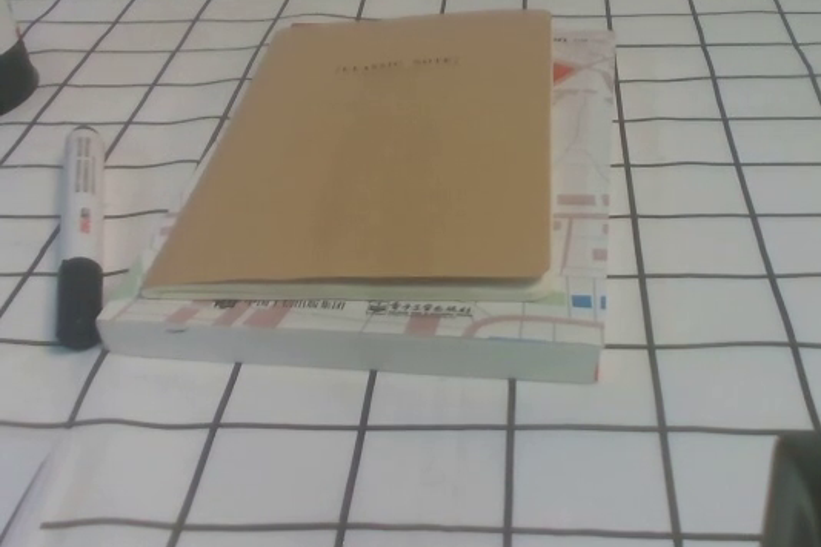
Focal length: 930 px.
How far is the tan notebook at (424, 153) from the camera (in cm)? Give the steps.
Real size ≈ 14.1 cm
Edge pixels: (213, 155), (550, 153)
Size in pixels = √((550 − 213)² + (155 − 153)²) = 337 px
Depth = focal length × real size ÷ size in pixels = 930 × 14.1 ÷ 337 = 38.9 cm
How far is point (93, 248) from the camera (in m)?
0.38
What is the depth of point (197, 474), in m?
0.29
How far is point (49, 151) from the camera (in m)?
0.44
